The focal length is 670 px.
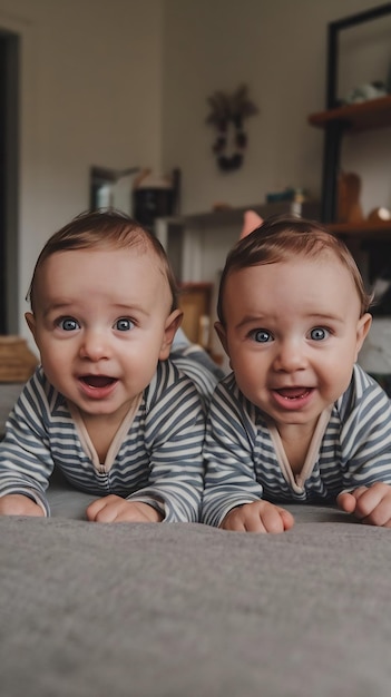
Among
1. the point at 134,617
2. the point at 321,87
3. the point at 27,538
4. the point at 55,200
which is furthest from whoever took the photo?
the point at 55,200

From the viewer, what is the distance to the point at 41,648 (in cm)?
33

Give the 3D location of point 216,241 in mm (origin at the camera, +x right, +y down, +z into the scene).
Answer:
(133, -674, 4207)

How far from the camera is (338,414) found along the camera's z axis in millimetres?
815

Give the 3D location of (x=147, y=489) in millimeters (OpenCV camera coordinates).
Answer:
(-57, 166, 792)

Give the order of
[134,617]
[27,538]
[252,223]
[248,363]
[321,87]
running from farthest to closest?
[321,87] > [252,223] > [248,363] > [27,538] > [134,617]

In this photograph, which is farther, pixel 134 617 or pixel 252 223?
pixel 252 223

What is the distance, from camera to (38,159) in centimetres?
411

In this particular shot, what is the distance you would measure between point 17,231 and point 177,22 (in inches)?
71.1

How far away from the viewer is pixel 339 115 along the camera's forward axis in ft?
10.0

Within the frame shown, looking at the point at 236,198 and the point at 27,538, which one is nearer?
the point at 27,538

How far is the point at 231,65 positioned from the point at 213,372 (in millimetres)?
3257

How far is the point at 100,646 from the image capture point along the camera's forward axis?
328mm

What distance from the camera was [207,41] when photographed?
4.23m

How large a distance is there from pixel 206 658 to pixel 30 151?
13.5 ft

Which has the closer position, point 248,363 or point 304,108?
point 248,363

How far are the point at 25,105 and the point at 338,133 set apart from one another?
1930 millimetres

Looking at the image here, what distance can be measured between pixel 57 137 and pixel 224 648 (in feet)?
13.9

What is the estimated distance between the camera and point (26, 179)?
407 centimetres

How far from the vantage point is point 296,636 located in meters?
0.34

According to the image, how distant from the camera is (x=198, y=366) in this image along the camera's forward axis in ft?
3.87

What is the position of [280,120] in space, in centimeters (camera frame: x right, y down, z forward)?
(47, -128, 376)

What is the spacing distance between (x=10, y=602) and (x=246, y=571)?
0.49 feet
